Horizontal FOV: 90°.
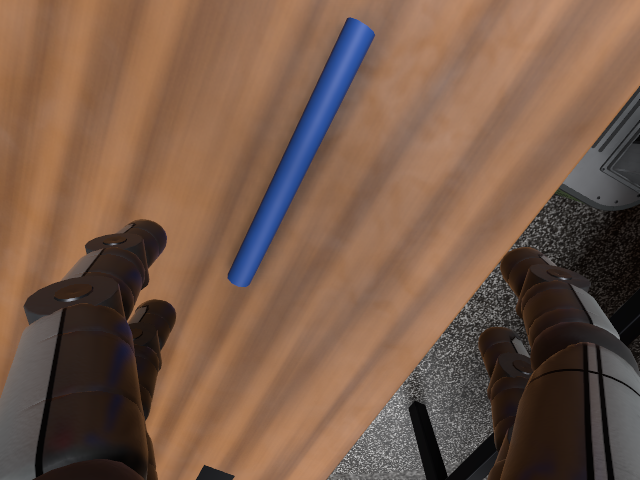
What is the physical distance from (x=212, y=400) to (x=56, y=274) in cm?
18.7

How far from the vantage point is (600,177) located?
811 mm

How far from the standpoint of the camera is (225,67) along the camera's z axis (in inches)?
8.56

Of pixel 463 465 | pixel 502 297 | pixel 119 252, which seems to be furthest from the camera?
pixel 502 297

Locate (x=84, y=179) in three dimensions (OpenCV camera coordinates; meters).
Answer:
(-0.184, -0.047, 0.250)

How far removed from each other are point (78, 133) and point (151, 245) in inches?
7.43

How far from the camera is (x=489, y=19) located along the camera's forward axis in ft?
0.66

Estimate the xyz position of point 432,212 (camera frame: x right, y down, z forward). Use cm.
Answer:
(8.7, -2.1, 24.8)

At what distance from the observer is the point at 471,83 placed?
215mm

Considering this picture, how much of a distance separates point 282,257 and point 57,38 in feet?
0.71

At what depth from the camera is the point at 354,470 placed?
161.6cm

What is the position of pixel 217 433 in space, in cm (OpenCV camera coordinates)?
(-11.1, 20.9, 34.6)

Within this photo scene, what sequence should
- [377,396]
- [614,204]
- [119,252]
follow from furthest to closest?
[614,204], [377,396], [119,252]

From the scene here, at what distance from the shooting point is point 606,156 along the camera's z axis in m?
0.79

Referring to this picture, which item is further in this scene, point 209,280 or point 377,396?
point 377,396

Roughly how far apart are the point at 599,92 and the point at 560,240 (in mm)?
1143

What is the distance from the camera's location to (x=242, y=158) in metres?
0.24

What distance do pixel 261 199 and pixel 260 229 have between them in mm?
27

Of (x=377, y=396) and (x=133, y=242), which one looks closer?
(x=133, y=242)

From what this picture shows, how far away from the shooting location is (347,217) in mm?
252

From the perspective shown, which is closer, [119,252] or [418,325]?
[119,252]

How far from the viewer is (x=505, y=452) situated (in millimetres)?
86

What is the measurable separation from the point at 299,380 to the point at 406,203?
7.85 inches
